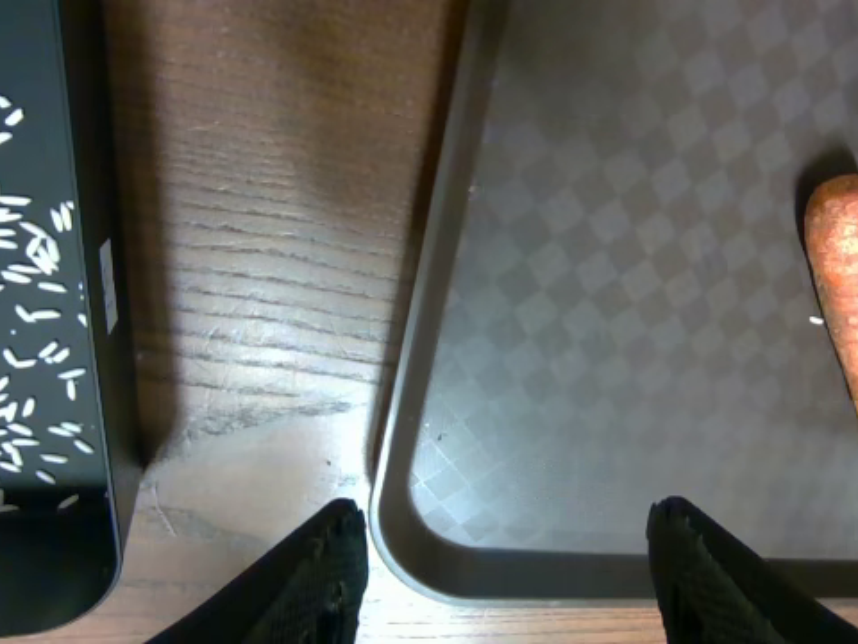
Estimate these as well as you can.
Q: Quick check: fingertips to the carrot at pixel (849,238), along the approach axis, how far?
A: 4.5 inches from the fingertips.
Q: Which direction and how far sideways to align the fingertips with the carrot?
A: Probably 4.5 inches to the right.
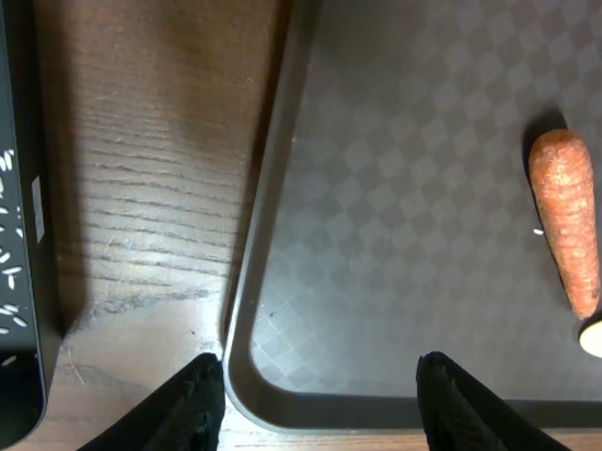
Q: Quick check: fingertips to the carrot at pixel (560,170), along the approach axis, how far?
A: 4.4 inches from the fingertips.
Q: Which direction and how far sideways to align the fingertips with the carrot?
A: Probably 4.5 inches to the right.
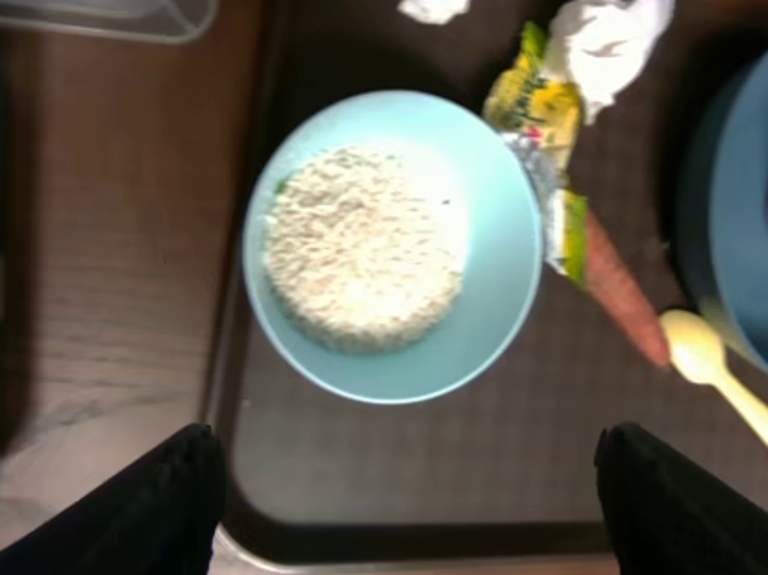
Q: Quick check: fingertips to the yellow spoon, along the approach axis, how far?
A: 7.8 inches from the fingertips.
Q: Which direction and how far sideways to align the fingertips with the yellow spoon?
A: Probably 6.2 inches to the right.
